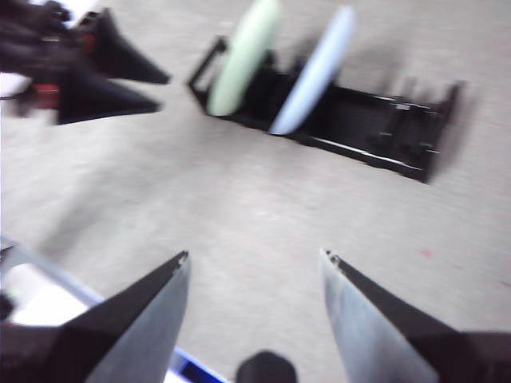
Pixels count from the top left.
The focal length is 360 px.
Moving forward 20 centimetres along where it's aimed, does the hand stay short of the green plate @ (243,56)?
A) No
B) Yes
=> B
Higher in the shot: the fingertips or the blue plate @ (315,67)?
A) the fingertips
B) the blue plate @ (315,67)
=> B
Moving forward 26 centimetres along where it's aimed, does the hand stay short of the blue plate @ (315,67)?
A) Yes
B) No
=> A
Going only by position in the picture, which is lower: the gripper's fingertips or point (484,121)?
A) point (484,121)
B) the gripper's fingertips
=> B
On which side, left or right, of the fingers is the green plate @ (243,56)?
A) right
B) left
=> B
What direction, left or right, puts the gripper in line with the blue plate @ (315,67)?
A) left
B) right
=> B
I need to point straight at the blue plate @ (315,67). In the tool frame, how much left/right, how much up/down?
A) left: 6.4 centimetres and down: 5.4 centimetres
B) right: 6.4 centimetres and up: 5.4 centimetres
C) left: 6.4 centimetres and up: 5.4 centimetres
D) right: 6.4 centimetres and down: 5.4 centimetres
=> B
